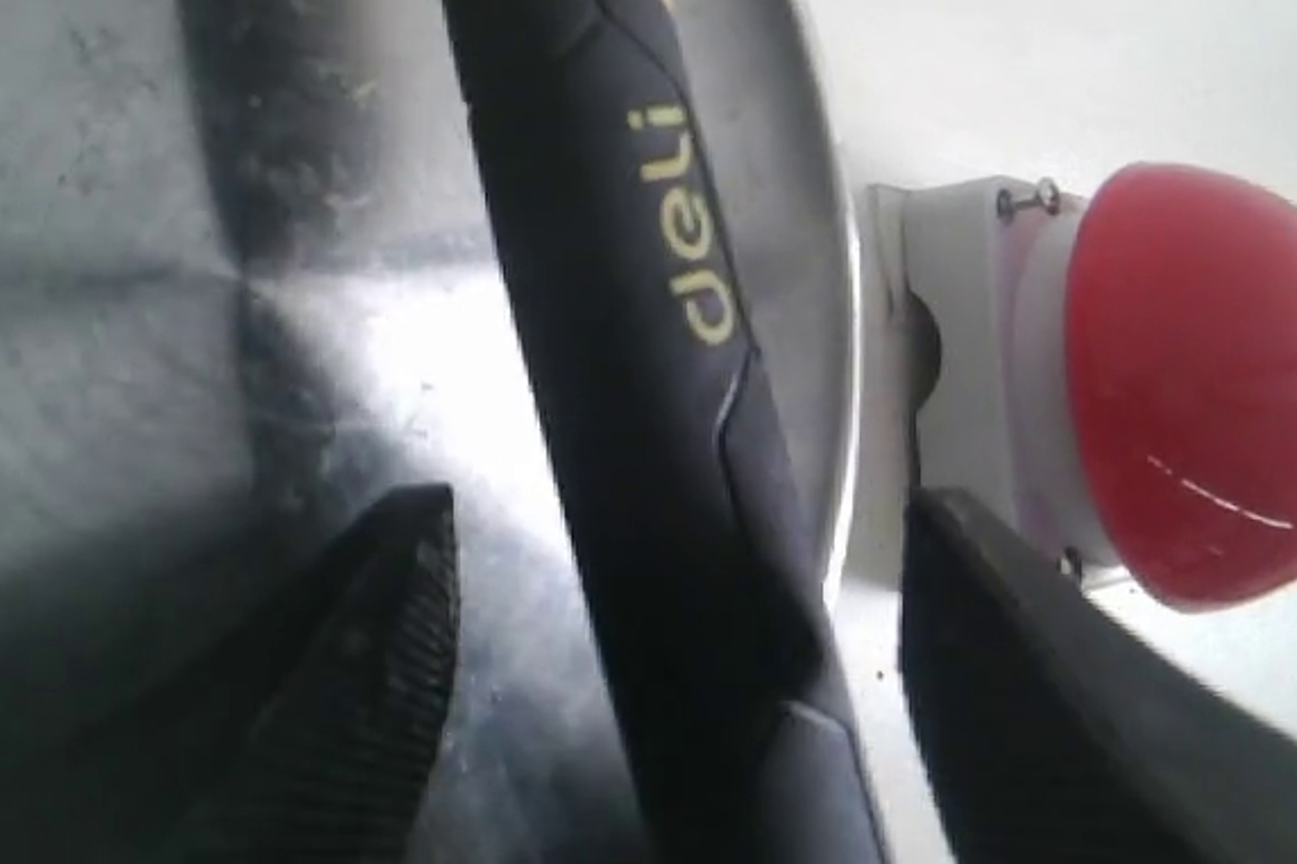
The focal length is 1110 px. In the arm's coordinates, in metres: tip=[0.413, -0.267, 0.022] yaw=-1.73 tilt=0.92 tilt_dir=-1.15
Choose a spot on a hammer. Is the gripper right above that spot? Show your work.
Hammer: pixel (640, 277)
Going straight down, the gripper lands at: (475, 532)
Error right in the image ≈ -0.025 m (measured parallel to the ground, though from here the point appears right of the landing spot)
Error up in the image ≈ 0.028 m
Image right, in the arm's axes = (cos(yaw), sin(yaw)) = (cos(-1.73), sin(-1.73)) = (-0.159, -0.987)
Image up, in the arm's axes = (-sin(yaw), cos(yaw)) = (0.987, -0.159)
Move = error right × image right + error up × image up = -0.025 × (-0.159, -0.987) + 0.028 × (0.987, -0.159) = (0.032, 0.020) m
Goal = tip + move = (0.413, -0.267) + (0.032, 0.020) = (0.445, -0.247) m
Distance to move = √(0.032² + 0.020²) = 0.038 m
Lined up (within 0.02 m)? 0.038 ≥ 0.02, so no
